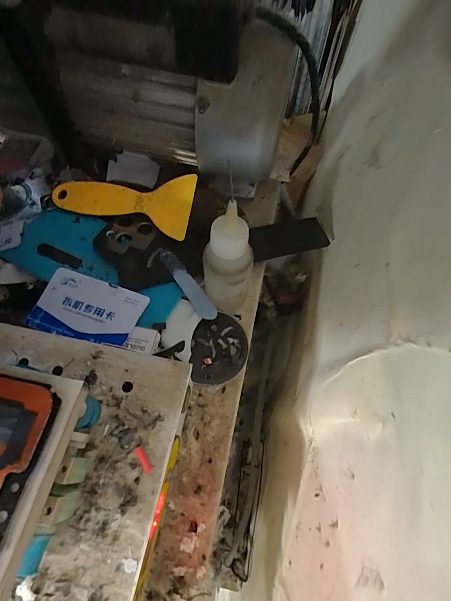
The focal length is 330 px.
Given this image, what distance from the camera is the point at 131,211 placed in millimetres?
286

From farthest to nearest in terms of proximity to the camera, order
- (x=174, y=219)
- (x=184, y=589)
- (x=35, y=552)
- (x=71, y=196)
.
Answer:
(x=71, y=196)
(x=174, y=219)
(x=184, y=589)
(x=35, y=552)

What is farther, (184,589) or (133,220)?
(133,220)

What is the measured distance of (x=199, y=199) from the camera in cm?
28.3

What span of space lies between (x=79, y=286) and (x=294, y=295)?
229 mm

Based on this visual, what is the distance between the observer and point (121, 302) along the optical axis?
0.256m

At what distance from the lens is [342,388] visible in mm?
199

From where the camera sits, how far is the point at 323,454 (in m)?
0.221

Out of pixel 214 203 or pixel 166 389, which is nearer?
pixel 166 389

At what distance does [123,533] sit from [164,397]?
6.0cm

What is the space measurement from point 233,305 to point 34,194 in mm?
221

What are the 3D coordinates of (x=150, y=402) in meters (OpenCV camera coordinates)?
(-0.039, 0.053, 0.171)

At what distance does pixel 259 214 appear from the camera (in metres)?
0.323

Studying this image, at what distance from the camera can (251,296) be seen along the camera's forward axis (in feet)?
0.941

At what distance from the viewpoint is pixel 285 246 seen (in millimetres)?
333

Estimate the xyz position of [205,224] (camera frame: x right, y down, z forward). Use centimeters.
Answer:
(-1.7, -6.6, 28.5)

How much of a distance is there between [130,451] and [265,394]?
0.260m

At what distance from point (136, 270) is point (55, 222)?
9.8 centimetres

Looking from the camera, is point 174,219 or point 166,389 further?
point 174,219

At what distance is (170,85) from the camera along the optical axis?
0.230 metres

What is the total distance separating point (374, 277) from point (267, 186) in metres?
0.178

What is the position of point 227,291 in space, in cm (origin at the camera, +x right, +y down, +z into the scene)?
(0.2, -0.6, 24.0)

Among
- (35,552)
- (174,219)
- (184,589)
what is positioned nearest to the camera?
(35,552)
